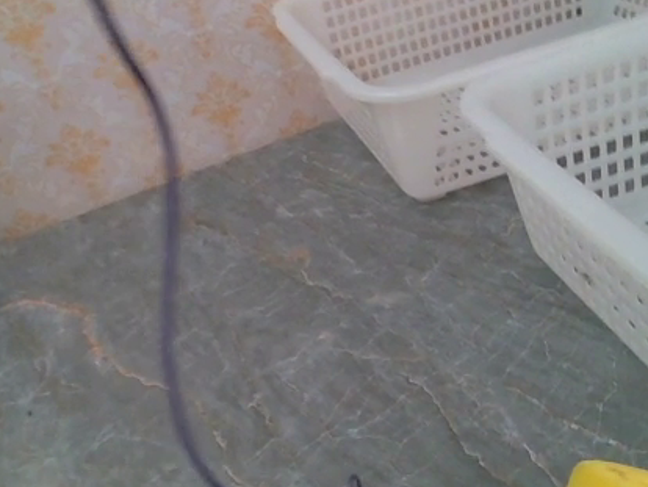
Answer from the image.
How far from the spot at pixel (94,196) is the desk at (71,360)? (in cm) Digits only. 23.6
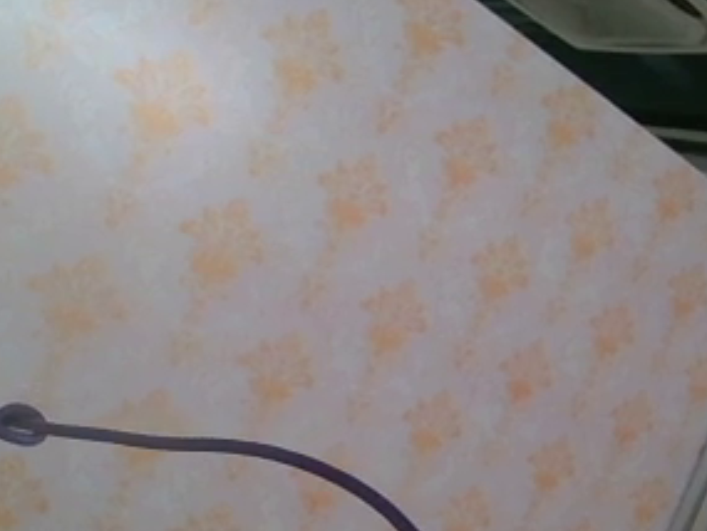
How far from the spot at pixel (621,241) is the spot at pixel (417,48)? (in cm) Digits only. 25.5
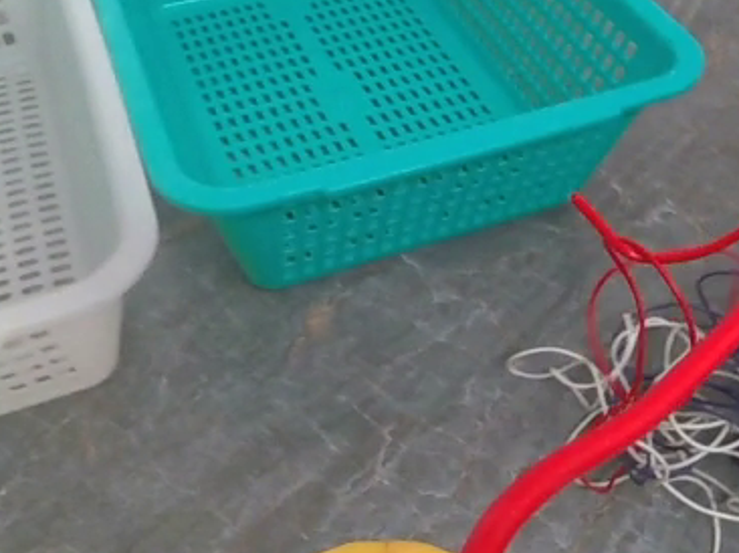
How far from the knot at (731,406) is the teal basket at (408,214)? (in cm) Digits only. 17.8
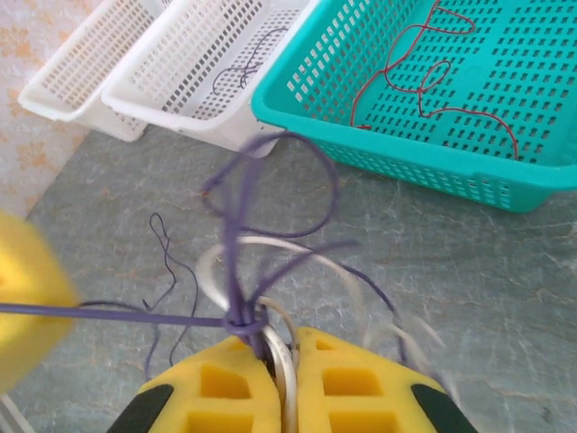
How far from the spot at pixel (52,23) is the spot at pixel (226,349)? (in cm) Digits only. 77.7
